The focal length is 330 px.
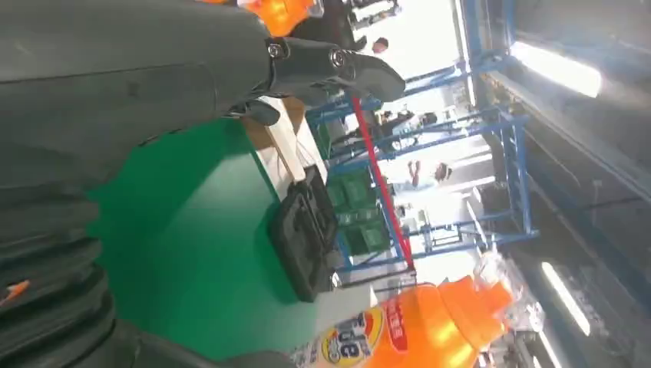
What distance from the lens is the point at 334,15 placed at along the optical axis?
2351 mm

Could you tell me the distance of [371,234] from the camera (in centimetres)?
307.2

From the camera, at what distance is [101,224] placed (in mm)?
392
